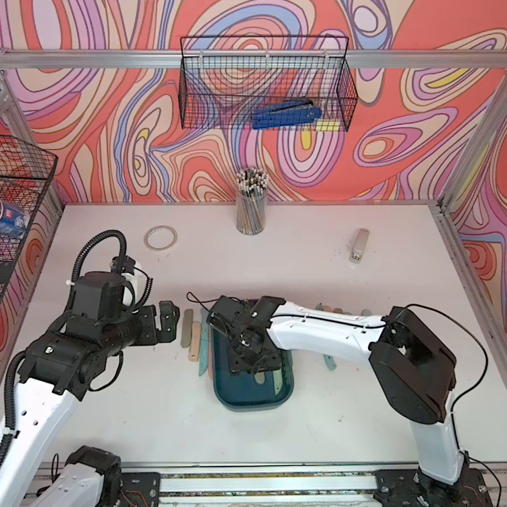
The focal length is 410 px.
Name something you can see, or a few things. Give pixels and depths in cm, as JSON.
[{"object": "pencil holder cup", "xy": [251, 184], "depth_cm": 102.5}, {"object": "masking tape roll", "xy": [156, 226], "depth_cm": 117.4}, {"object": "aluminium base rail", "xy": [207, 491], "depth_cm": 76.0}, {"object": "blue tool in basket", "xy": [289, 113], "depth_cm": 83.3}]
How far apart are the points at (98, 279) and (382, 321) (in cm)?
38.6
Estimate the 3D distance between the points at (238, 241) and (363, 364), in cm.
65.8
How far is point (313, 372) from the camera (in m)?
0.907
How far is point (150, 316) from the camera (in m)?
0.648
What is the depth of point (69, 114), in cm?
104.0
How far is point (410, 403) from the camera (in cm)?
50.4
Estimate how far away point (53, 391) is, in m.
0.464
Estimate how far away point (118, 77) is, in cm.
96.7
